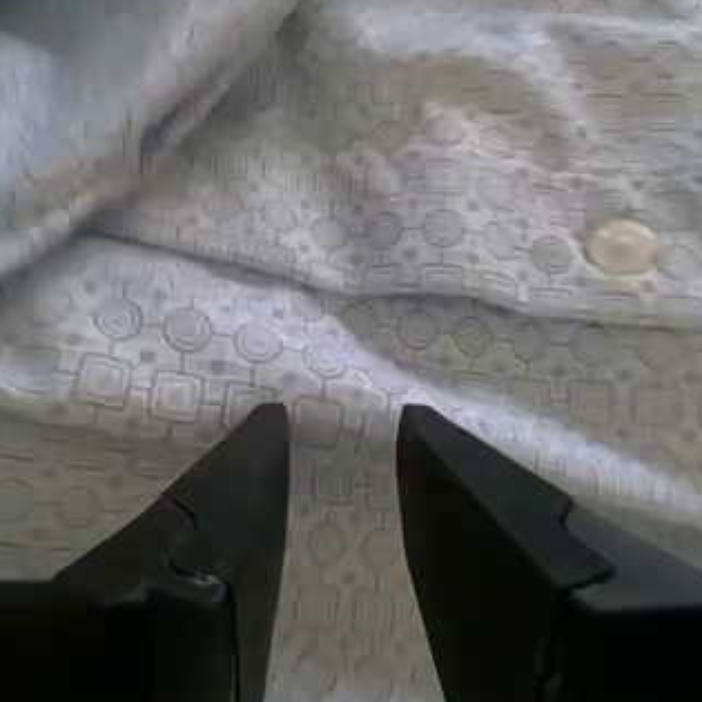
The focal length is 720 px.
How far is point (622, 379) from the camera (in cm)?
12.8
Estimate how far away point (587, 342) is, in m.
0.13
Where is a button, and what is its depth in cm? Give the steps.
Location: (625, 248)
Opposite edges: (587, 241), (655, 255)
Apparent size = √((655 - 587)² + (255 - 241)²) = 69 px
Actual size ≈ 1.3 cm
Depth = focal length · actual size / apparent size = 720 · 1.3 / 69 = 13.6 cm
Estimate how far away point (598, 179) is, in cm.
13.6
